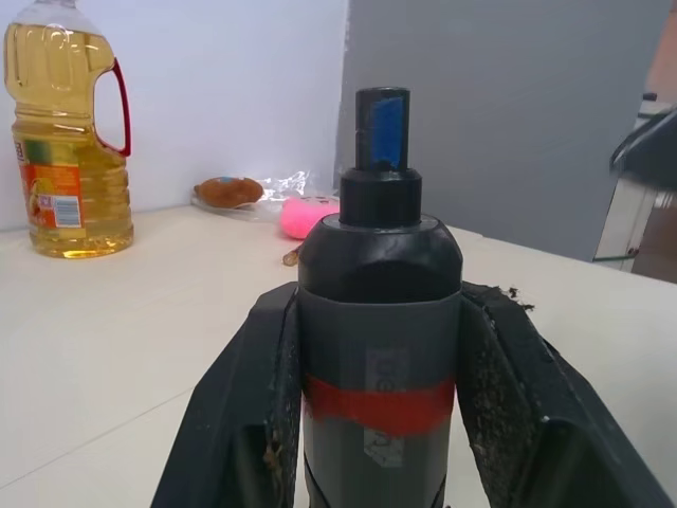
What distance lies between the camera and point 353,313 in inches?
2.98

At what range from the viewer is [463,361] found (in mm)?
83

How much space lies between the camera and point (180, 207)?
24.58 inches

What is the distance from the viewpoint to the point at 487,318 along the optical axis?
7.5cm

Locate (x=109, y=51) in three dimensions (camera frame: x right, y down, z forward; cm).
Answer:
(-22.3, -20.3, 40.5)

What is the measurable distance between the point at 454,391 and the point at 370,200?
44 millimetres

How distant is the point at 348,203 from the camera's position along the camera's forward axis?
81 mm

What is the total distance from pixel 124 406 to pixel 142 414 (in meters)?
0.013

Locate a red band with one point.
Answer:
[379,407]

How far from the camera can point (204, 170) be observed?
65.0 centimetres

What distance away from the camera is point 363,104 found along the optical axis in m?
0.078

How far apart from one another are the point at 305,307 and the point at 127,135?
444 mm

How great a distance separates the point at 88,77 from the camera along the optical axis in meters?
0.387

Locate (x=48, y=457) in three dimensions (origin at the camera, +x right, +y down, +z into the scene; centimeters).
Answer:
(-13.7, 9.5, 19.6)

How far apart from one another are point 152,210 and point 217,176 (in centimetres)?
12.1

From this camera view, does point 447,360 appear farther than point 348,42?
No

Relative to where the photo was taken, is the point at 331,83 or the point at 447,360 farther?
the point at 331,83

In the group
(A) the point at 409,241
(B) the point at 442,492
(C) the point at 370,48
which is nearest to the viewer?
(A) the point at 409,241
